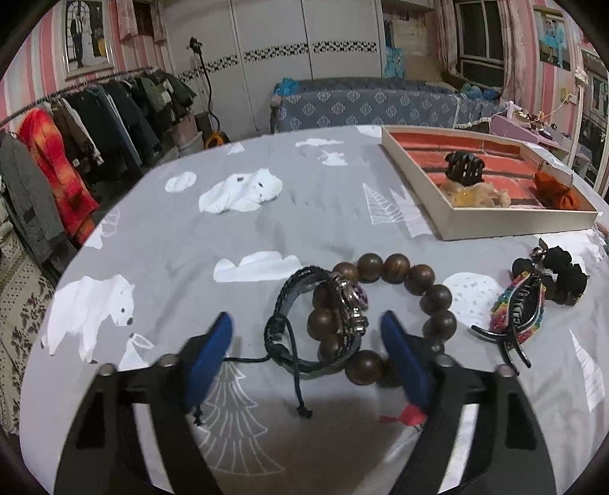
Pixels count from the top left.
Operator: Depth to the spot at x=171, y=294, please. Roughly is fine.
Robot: Looks like 171 millimeters.
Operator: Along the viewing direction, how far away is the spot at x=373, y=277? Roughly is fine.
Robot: I'd say 157 millimeters.
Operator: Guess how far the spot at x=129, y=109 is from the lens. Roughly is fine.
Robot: Depth: 1045 millimeters.
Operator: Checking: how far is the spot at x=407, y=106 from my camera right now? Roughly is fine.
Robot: 1215 millimeters.
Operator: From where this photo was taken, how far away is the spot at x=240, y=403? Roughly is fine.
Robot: Approximately 109 millimeters.
